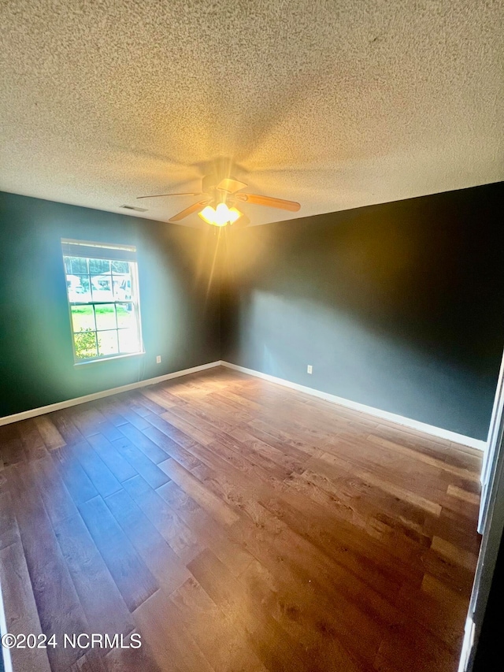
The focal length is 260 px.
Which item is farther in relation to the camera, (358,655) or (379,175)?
(379,175)

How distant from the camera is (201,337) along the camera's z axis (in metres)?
4.69

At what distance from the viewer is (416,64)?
3.47 feet

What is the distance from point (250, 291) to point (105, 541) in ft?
11.5

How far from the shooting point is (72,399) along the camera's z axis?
333 centimetres

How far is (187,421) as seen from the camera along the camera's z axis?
9.77ft

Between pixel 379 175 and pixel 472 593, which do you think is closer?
pixel 472 593

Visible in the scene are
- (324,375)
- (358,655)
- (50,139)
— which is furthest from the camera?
(324,375)

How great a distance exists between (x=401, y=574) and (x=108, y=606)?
153 centimetres

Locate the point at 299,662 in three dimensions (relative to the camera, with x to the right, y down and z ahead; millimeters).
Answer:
(199, 1358, 1085)

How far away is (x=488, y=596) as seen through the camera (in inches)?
23.1

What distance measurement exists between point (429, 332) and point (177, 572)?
2883mm

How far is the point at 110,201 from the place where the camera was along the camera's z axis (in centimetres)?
294

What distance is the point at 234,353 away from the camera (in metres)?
4.81

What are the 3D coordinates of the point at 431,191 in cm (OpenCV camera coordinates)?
(171, -138, 248)

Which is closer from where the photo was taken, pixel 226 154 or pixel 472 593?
pixel 472 593

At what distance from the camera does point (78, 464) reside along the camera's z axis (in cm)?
226

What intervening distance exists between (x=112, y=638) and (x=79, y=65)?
97.1 inches

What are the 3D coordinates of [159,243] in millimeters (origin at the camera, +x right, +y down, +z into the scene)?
(-1382, -1388, 3889)

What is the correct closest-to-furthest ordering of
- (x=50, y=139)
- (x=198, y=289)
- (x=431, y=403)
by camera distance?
(x=50, y=139), (x=431, y=403), (x=198, y=289)

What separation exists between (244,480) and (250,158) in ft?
8.00

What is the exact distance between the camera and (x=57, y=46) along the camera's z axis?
1.00m

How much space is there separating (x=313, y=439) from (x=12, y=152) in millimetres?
3397
